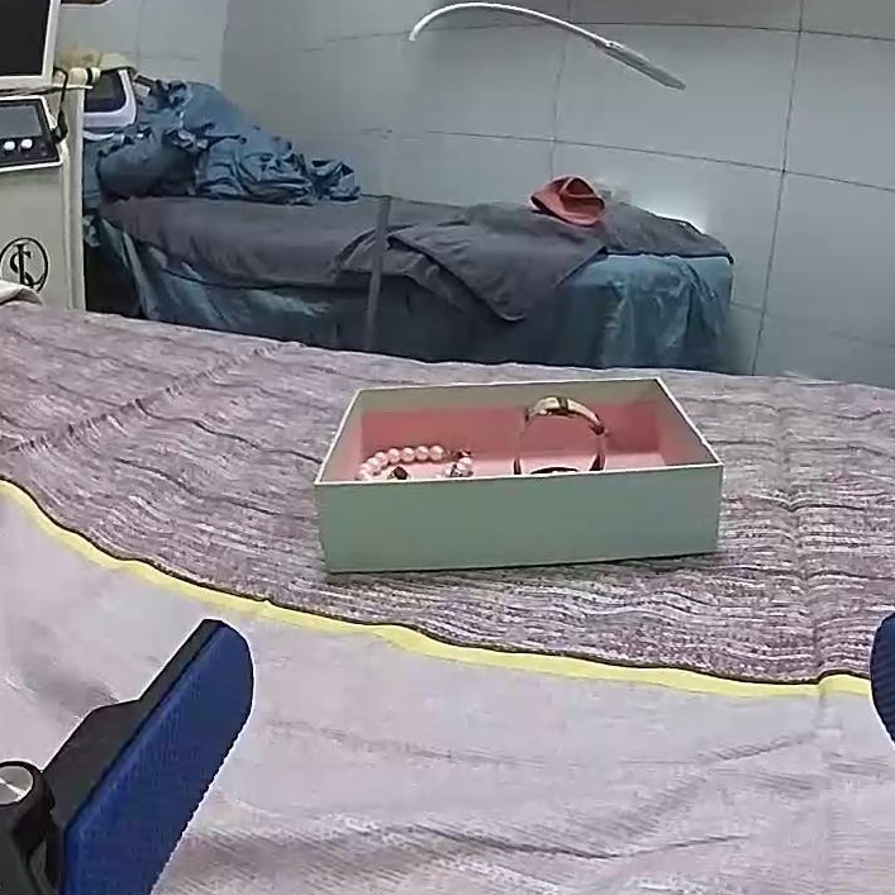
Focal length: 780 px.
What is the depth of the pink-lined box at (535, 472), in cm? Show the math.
Physical size ≈ 19.4 cm
Opposite edges: (316, 483), (721, 463)
Apparent size = sqrt((721 - 316)^2 + (483 - 463)^2) = 405 px
Distance = focal length * physical size / apparent size = 780 * 19.4 / 405 = 37.4 cm
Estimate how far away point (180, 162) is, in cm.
188.9
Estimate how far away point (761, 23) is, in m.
1.453
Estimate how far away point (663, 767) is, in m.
0.235
